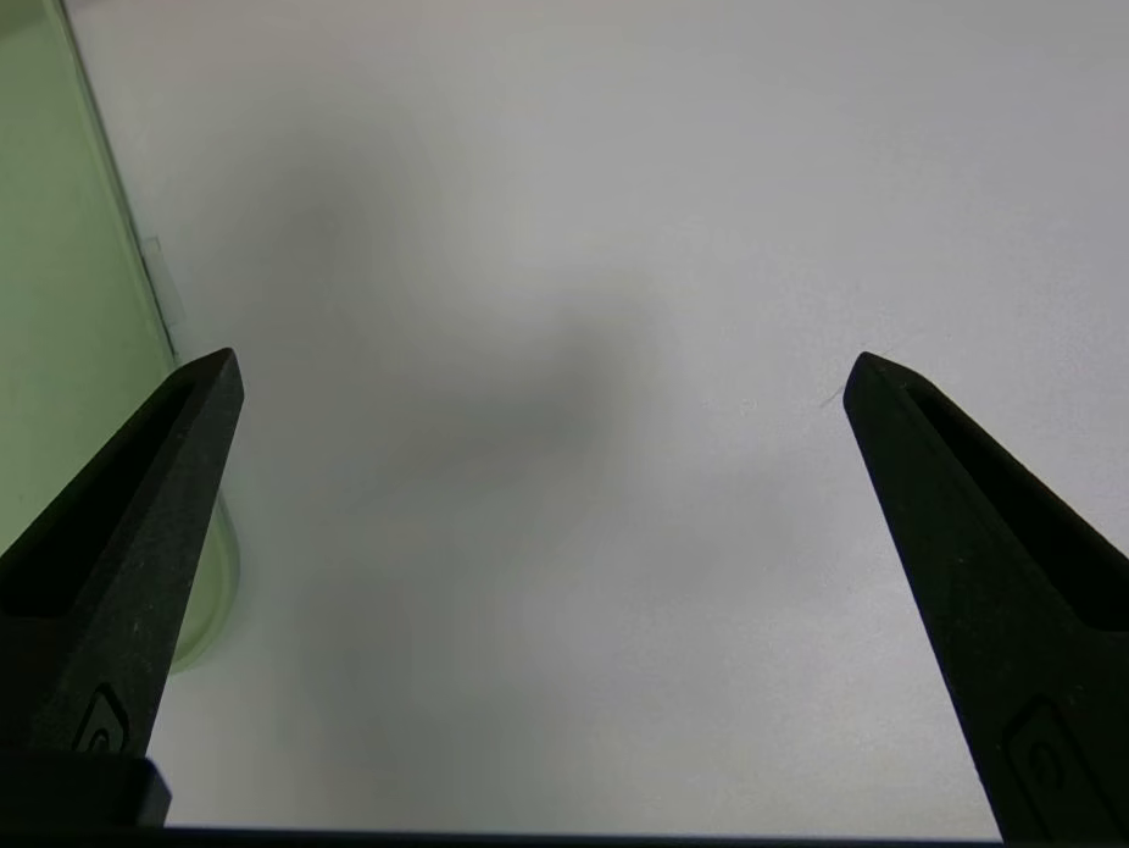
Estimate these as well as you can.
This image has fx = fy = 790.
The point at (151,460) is 165 millimetres above the table.
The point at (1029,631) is 168 millimetres above the table.
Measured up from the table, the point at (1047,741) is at 171 millimetres.
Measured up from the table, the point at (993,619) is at 162 millimetres.
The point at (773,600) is 0 millimetres above the table.
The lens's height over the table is 250 millimetres.
